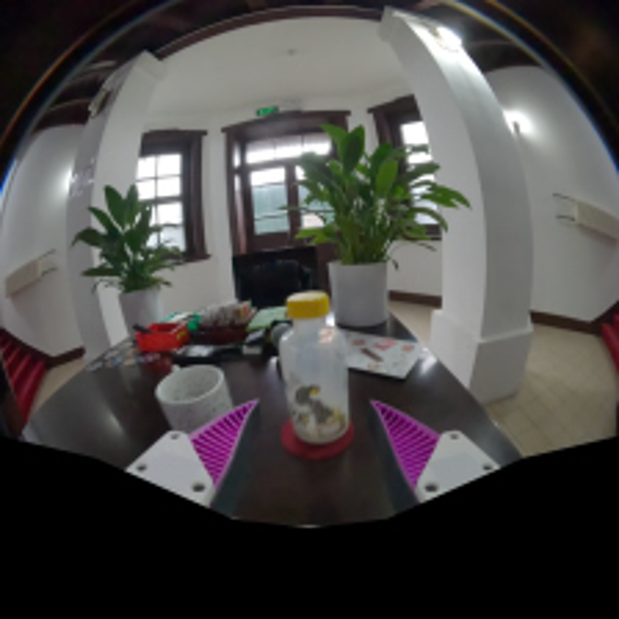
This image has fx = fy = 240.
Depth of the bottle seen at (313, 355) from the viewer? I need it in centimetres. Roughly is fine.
22
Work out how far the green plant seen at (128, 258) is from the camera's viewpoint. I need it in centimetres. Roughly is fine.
56
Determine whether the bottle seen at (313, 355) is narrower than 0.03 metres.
No
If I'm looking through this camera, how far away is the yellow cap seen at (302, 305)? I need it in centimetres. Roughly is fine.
22
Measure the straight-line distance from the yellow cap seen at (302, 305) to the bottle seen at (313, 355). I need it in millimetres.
46
